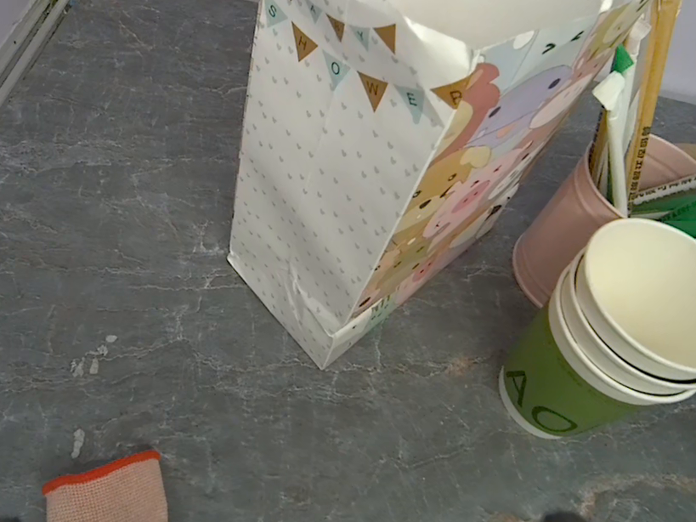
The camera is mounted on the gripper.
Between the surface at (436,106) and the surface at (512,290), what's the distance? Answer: The vector from the surface at (436,106) to the surface at (512,290) has a length of 11.9 inches.
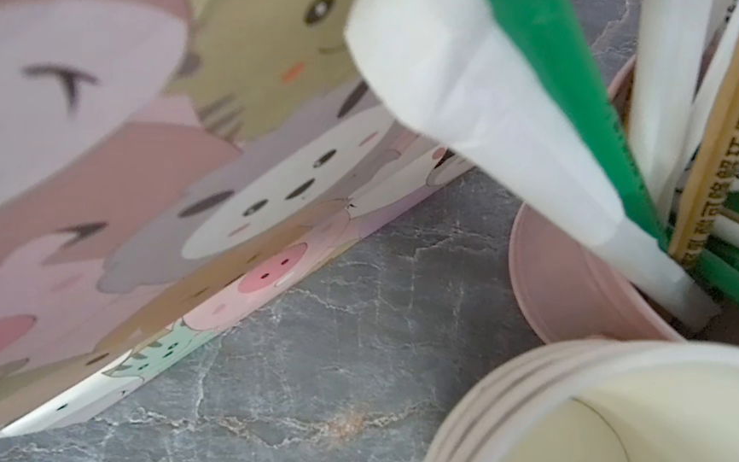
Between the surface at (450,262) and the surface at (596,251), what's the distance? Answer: The vector from the surface at (450,262) to the surface at (596,251) has a length of 5.7 inches.
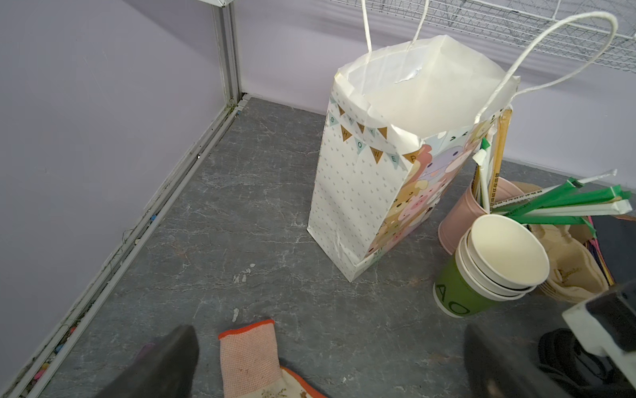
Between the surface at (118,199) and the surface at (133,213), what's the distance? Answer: The vector from the surface at (118,199) to the surface at (133,213) has a length of 1.8 inches.
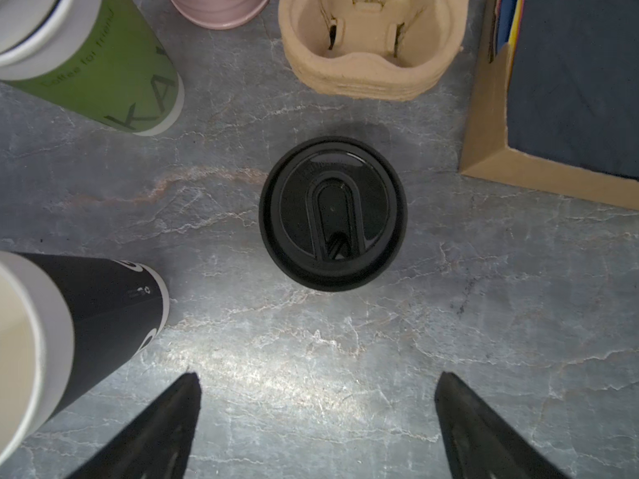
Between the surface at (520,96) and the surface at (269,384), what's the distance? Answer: The vector from the surface at (520,96) to the surface at (269,384) has a length of 9.6 inches.
